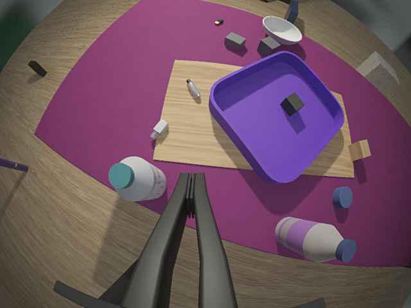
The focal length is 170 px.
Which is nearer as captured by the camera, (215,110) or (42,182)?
(215,110)

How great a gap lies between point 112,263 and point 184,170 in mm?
1019

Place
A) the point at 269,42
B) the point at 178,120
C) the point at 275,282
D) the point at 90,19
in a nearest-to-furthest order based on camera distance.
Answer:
the point at 178,120 < the point at 269,42 < the point at 275,282 < the point at 90,19

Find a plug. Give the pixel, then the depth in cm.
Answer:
[159,129], 32.3 cm

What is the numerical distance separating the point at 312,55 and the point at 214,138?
461mm

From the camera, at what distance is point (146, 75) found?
372 mm

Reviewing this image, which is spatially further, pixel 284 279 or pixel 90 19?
pixel 90 19

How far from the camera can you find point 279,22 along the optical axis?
1.376ft

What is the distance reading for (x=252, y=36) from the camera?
42.4 cm

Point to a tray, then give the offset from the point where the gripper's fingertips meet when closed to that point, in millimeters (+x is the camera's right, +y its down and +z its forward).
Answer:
[269, 119], offset (147, -96, 237)

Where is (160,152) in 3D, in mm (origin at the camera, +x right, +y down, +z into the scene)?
(-89, -2, 327)

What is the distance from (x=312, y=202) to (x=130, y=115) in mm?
455

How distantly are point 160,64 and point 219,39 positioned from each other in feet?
0.621

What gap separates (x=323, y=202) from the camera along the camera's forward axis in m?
0.318

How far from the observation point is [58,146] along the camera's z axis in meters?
0.322

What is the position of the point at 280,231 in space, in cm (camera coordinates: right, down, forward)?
(14.3, 14.8, 28.1)

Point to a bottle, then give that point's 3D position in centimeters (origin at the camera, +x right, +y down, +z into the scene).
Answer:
(137, 180), at (-8.5, 3.2, 19.9)

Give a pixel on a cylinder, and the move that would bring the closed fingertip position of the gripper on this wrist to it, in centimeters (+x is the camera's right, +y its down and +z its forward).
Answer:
(342,197), offset (32.4, 8.0, 17.9)

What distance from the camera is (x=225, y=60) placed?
391mm

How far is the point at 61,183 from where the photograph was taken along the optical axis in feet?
3.032

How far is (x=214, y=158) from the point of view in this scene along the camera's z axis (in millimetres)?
329

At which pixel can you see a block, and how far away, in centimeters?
(292, 104), 32.6 centimeters
